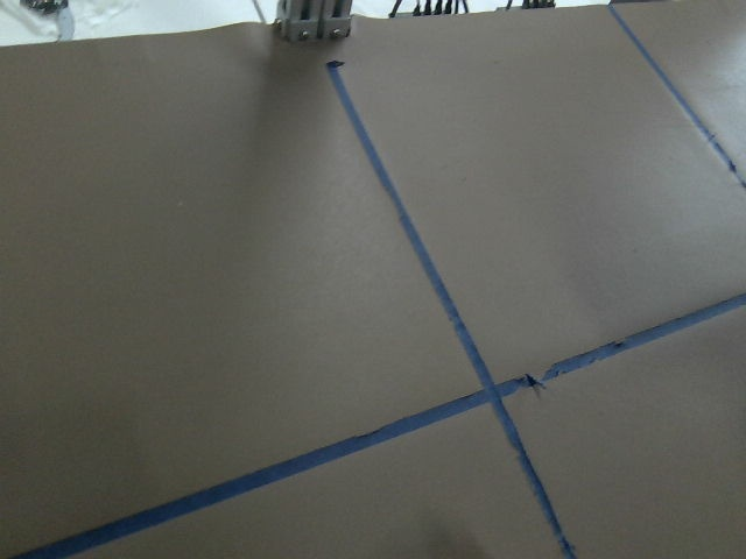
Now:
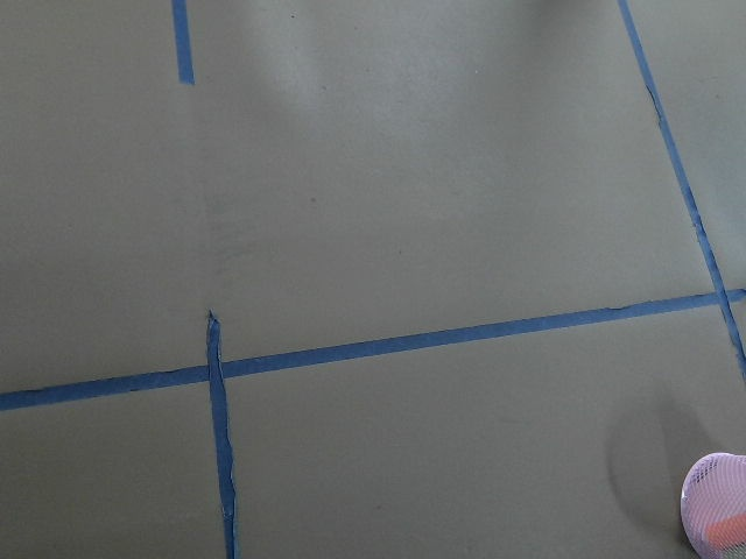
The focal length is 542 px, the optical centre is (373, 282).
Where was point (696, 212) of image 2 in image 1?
[451, 304]
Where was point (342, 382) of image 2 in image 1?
out of view
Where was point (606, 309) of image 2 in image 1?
[353, 439]
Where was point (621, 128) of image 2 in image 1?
[358, 231]
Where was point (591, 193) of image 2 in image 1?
[326, 309]
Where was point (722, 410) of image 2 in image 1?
[507, 529]
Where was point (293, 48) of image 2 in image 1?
out of view
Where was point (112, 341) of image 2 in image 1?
out of view
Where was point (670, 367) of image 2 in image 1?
[438, 491]
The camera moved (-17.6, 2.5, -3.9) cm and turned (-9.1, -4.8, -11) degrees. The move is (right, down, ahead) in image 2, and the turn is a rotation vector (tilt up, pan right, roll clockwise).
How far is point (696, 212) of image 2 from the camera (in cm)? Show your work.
In image 1: (451, 304)
Lens distortion: small
With the camera's turn undone = (451, 304) rotated by (9.1, 4.8, 11) degrees = (501, 237)
Disparity in x = 501 − 696 = -195 px
Pixels from centre = 501 − 373 = 128 px
Depth = (focal length × move right − pixels from centre × move ahead) ÷ disparity = (542 × (-17.6) − 128 × (-3.9)) ÷ (-195) = (-9539.2 − (-499.2)) ÷ (-195) = -9040 ÷ (-195) = 46.4 cm
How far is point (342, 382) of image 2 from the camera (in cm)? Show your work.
In image 1: out of view, so can't triangulate
Depth by eye ≈ 35.9 cm
